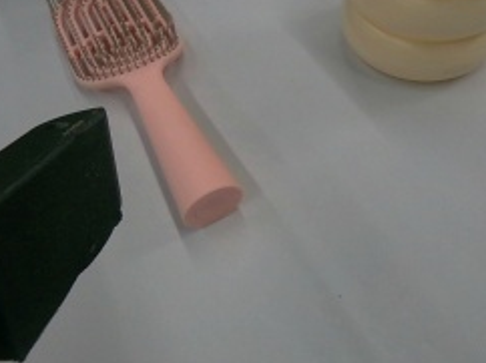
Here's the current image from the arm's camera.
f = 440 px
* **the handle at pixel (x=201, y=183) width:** 24 mm
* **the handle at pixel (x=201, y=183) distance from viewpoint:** 199 mm
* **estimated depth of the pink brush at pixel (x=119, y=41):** 281 mm
